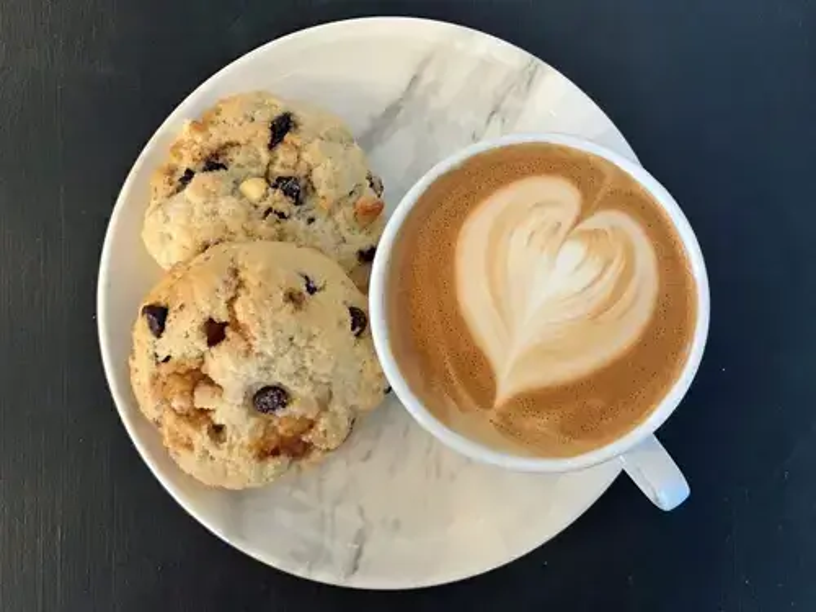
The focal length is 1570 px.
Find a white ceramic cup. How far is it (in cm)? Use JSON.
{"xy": [622, 447], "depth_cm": 44.5}
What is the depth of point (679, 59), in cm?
55.1
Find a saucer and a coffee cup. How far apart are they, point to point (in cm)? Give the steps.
Saucer: pixel (387, 454), depth ~ 49.9 cm
Coffee cup: pixel (573, 353), depth ~ 44.5 cm
Gap across the image ~ 6.3 cm
Depth gap = 49.9 - 44.5 = 5.4 cm
Straight-line distance = sqrt(gap across the image**2 + depth gap**2) = sqrt(6.3**2 + 5.4**2) = 8.3 cm
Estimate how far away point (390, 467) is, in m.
0.498
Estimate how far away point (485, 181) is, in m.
0.454
